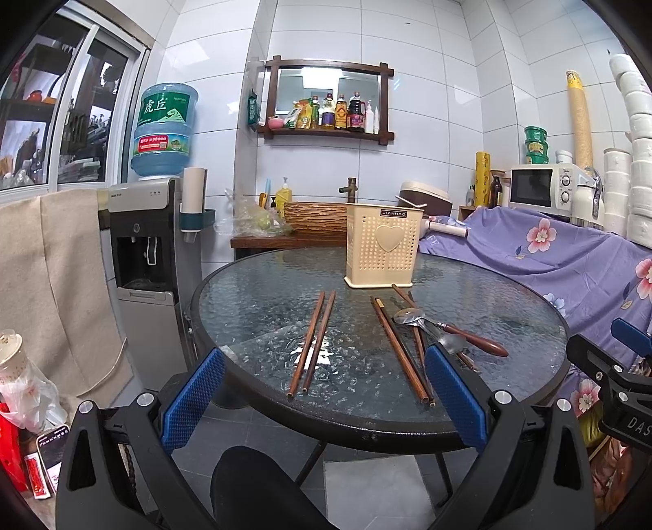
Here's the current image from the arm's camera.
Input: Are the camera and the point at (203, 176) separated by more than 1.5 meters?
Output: no
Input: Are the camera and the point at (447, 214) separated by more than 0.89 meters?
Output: yes
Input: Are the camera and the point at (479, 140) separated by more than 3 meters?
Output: no
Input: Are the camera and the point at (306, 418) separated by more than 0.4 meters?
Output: no
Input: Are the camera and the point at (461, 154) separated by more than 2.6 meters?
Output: no
